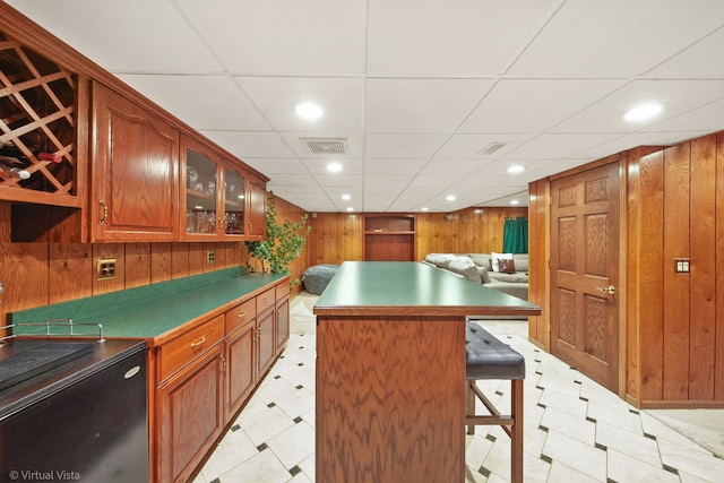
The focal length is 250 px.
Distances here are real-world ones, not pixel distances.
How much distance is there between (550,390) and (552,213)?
2008 mm

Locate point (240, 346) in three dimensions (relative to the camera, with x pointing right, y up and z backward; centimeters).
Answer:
(-94, -81, -194)

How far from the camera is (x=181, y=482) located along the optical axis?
134 cm

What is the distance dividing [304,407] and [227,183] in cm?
216

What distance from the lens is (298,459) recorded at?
164 centimetres

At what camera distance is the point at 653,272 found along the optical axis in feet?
7.12

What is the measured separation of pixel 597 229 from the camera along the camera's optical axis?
2.57m

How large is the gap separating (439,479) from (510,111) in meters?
2.04

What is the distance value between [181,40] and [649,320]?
3.74m

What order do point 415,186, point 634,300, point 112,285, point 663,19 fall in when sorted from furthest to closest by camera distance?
point 415,186 → point 634,300 → point 112,285 → point 663,19

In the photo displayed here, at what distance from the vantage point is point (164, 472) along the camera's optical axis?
123cm

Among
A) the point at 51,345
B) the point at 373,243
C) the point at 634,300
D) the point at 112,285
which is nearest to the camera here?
the point at 51,345

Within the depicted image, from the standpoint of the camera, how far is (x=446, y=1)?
0.87m

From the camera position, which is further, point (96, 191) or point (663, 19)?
point (96, 191)

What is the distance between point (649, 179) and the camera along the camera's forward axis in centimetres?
218

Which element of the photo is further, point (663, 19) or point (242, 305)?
point (242, 305)

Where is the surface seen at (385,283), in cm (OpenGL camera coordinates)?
(15, -27, -164)

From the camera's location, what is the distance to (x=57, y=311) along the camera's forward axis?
4.24 feet

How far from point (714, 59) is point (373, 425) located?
2262 millimetres

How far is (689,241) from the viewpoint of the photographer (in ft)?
6.93

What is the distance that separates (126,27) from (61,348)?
1.33 meters

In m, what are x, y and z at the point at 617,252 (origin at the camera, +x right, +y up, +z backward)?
(2.40, -0.11, -2.37)

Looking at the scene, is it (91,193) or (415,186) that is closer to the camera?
(91,193)
